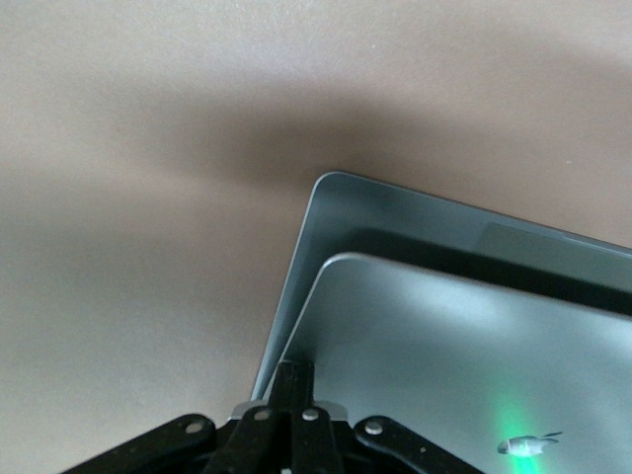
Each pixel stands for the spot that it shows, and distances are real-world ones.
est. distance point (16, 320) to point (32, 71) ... 123 mm
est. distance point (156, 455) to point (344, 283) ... 85 mm
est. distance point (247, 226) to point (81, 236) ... 76 mm
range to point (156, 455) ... 97 mm
